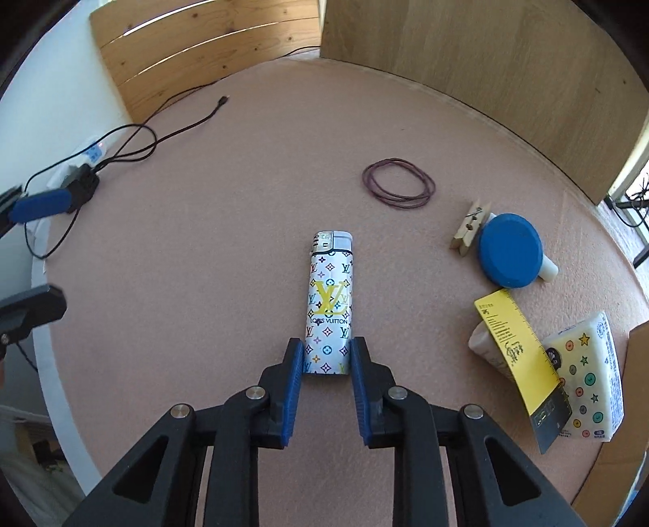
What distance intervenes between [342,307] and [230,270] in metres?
0.075

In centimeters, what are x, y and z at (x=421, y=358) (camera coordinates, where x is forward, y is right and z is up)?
(12.2, 5.1, -4.2)

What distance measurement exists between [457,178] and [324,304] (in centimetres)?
16.0

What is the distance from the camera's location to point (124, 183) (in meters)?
0.207

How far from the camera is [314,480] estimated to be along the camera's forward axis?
97 mm

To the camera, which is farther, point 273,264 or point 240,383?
point 273,264

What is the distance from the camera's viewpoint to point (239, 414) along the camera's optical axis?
68 mm

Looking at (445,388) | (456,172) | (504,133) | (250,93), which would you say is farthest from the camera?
(250,93)

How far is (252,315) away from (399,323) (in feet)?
0.269

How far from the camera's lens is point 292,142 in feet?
0.668

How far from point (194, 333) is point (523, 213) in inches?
10.62

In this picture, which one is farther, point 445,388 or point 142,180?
point 142,180

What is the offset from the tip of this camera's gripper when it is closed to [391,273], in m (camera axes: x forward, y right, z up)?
(0.015, 0.038, 0.041)

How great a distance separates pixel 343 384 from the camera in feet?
0.390

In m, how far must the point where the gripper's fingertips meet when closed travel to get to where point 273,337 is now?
0.030

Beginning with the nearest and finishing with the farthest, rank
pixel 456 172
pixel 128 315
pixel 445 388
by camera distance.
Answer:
pixel 445 388 < pixel 128 315 < pixel 456 172

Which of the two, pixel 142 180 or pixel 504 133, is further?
pixel 504 133

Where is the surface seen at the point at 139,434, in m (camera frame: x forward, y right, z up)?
(0.103, -0.119, -0.098)

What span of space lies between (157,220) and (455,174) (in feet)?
0.844

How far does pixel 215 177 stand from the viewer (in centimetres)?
18.9

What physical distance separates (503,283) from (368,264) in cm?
8.9

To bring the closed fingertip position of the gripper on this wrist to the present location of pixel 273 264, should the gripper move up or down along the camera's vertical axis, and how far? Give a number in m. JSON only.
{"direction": "up", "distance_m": 0.046}

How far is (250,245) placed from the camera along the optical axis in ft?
0.512

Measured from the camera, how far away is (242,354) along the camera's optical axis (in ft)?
0.416

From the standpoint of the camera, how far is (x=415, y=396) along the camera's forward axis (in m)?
0.077

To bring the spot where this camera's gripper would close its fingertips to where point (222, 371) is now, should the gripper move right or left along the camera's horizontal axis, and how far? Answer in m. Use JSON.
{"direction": "left", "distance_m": 0.057}

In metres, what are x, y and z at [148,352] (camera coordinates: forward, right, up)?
(0.127, -0.115, -0.046)
